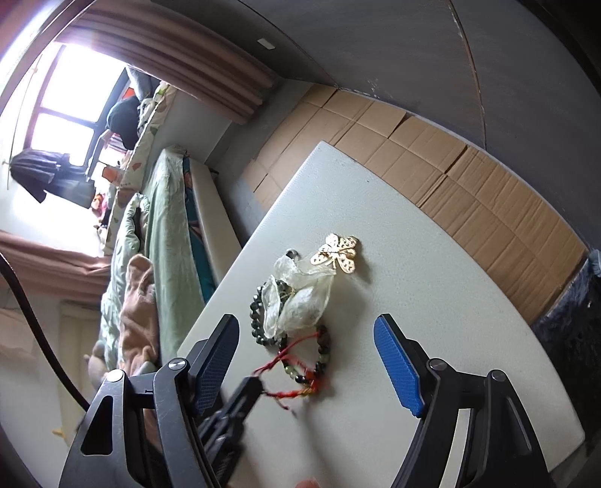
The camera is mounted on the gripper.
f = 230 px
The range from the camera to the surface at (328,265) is eighteen centimetres.
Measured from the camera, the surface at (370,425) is thirteen centimetres away.
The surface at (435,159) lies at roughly fifty-four centimetres from the camera.
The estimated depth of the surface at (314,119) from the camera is ninety-three centimetres.
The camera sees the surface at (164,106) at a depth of one hundred four centimetres.
